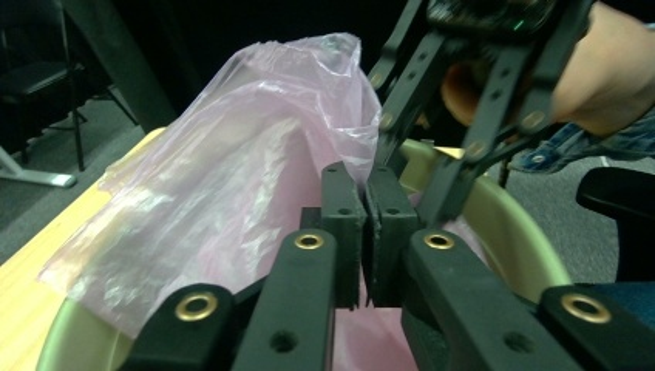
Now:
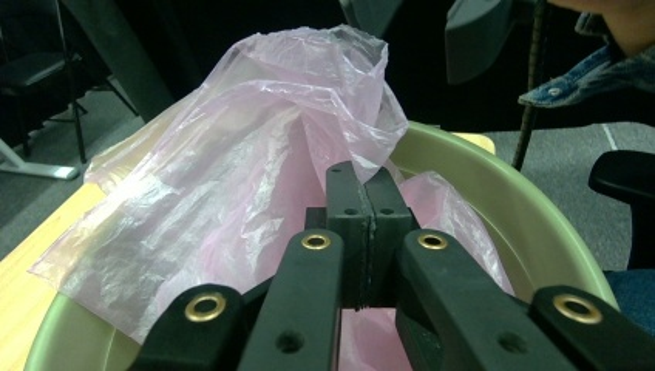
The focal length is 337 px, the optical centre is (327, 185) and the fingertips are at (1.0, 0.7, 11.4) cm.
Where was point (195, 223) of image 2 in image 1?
[192, 230]
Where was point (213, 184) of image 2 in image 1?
[209, 192]
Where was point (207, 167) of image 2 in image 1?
[203, 176]
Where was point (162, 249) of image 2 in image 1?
[161, 255]
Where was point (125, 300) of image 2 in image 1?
[128, 304]
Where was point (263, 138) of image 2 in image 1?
[259, 148]
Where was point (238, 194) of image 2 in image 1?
[235, 203]
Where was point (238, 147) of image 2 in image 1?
[234, 156]
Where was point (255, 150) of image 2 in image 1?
[251, 160]
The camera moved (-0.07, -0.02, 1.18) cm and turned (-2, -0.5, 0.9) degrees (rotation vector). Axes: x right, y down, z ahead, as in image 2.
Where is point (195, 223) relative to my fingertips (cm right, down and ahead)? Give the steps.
In image 1: (192, 230)
Lens distortion: small
Without the rotation = (192, 230) rotated by (2, 0.5, -0.9) degrees = (197, 220)
Disparity in y = 220 - 223 = -3 px, too small to triangulate
Depth by eye ~ 15.2 cm
Right of the camera = (x - centre x) * depth / focal length = (195 - 327) * 15.2 / 337 = -6.0 cm
Down from the camera = (y - centre y) * depth / focal length = (223 - 185) * 15.2 / 337 = 1.7 cm
From the fingertips = (right, down, depth) - fingertips = (-6.0, 1.7, 15.2) - (1.0, 0.7, 11.4) = (-7.0, 1.0, 3.8) cm
Is that point where the fingertips would close? no
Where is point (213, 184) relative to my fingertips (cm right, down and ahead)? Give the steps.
In image 1: (209, 192)
Lens distortion: small
Without the rotation = (209, 192) rotated by (2, 0.5, -0.9) degrees = (212, 182)
Disparity in y = 182 - 184 = -2 px, too small to triangulate
Depth by eye ~ 15.2 cm
Right of the camera = (x - centre x) * depth / focal length = (213 - 327) * 15.2 / 337 = -5.1 cm
Down from the camera = (y - centre y) * depth / focal length = (184 - 185) * 15.2 / 337 = 0.0 cm
From the fingertips = (right, down, depth) - fingertips = (-5.1, 0.0, 15.2) - (1.0, 0.7, 11.4) = (-6.1, -0.7, 3.8) cm
Is that point where the fingertips would close? no
